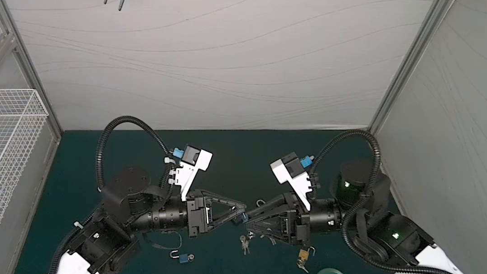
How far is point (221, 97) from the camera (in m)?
1.171
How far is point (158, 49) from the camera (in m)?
1.004
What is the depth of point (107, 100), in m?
1.149
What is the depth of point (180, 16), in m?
0.914
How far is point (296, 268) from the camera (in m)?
0.915
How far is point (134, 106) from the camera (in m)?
1.177
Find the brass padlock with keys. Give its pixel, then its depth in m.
(303, 256), 0.926 m
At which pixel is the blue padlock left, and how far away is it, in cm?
(184, 258), 91.7 cm
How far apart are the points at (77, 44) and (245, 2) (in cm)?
51.1
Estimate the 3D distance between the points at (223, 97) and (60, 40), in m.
0.544
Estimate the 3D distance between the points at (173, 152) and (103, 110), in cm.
72.2
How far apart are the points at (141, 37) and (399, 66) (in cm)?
82.6
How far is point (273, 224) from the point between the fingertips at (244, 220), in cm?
5.6
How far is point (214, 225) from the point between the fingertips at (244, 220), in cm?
6.6
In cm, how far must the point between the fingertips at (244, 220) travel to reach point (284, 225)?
7.0
